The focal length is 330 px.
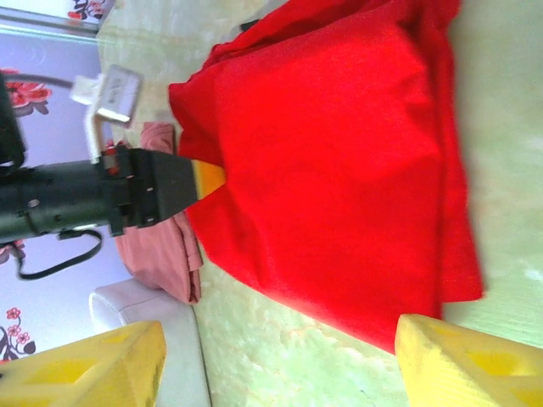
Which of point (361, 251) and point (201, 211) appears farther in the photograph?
point (201, 211)

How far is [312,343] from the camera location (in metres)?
0.290

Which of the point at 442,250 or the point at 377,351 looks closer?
the point at 442,250

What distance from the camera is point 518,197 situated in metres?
0.158

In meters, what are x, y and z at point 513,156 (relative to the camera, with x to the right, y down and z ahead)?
(0.115, -0.023, 0.157)

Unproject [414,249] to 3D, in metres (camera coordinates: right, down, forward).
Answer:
(0.077, 0.025, 0.179)

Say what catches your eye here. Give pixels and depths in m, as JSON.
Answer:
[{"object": "red shirt", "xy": [339, 153], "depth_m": 0.202}, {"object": "pink shirt", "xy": [162, 255], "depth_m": 0.480}]

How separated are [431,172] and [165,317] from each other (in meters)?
0.404

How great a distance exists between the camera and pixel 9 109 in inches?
9.07

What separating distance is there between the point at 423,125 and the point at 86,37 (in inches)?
28.92

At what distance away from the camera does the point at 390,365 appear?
0.757ft

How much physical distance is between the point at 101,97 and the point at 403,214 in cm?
23.2

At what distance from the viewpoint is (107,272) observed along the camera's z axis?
2.293ft

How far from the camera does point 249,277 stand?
0.283 m

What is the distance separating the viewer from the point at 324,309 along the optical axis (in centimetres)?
22.3

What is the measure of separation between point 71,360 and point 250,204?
0.661 ft

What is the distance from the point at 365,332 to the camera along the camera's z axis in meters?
0.204

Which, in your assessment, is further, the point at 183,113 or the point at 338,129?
the point at 183,113
